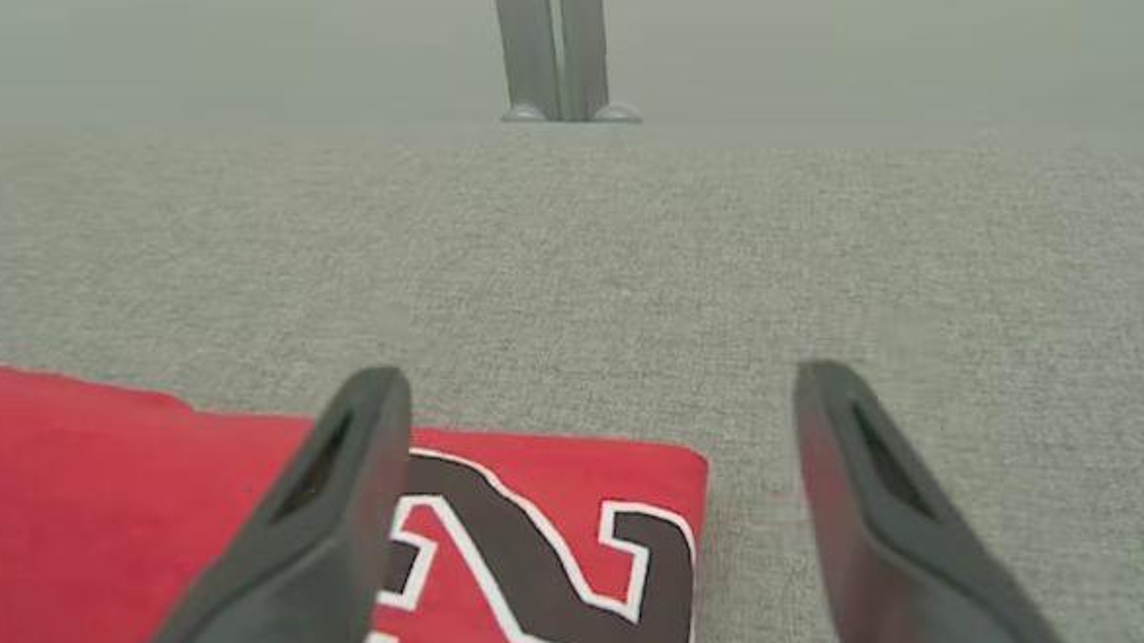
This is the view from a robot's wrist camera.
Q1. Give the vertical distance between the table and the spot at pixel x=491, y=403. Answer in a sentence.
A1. It's 0.0 centimeters up.

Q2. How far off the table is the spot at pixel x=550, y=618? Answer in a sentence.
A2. Its height is 3.2 centimeters.

